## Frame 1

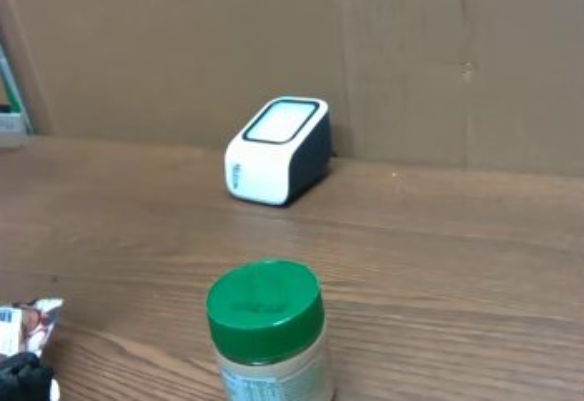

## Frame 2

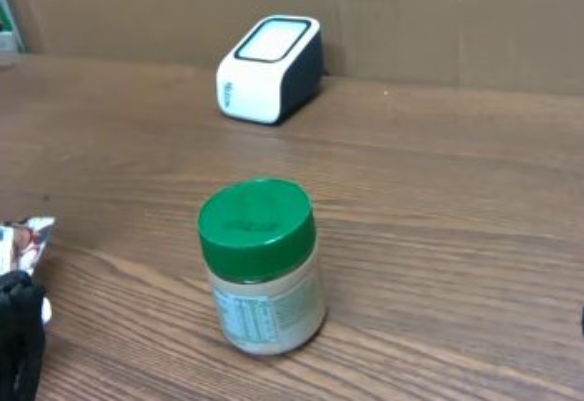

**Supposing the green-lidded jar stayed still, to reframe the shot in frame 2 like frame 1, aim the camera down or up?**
up

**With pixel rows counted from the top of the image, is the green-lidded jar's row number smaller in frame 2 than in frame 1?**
yes

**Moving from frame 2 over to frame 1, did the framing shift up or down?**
up

